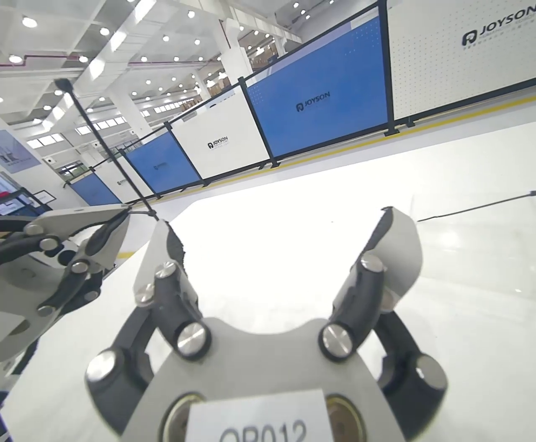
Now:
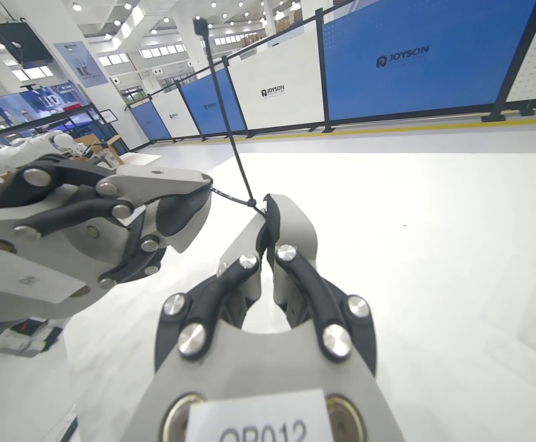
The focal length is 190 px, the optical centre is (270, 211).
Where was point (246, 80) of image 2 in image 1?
[191, 137]
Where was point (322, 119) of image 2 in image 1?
[267, 157]
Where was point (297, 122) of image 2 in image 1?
[246, 164]
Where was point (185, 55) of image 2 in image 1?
[126, 126]
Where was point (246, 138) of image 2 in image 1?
[202, 187]
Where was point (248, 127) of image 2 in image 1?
[202, 177]
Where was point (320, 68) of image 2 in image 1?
[254, 118]
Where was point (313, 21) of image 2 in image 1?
[239, 86]
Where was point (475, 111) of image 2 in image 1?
[378, 130]
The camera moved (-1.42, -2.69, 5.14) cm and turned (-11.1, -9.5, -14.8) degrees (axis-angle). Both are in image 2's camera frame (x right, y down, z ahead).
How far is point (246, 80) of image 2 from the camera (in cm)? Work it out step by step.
Match in image 1: (191, 137)
Lens distortion: small
Corrected for the turn = (191, 137) rotated by (11.1, 9.5, 14.8) degrees = (246, 80)
Disparity in x = 246 - 246 = 0 px, too small to triangulate
Depth: about 259.7 cm
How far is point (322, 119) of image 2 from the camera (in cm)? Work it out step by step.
Match in image 1: (267, 157)
Lens distortion: small
Corrected for the turn = (267, 157) rotated by (11.1, 9.5, 14.8) degrees = (320, 119)
Disparity in x = 320 - 322 = -2 px, too small to triangulate
Depth: about 235.9 cm
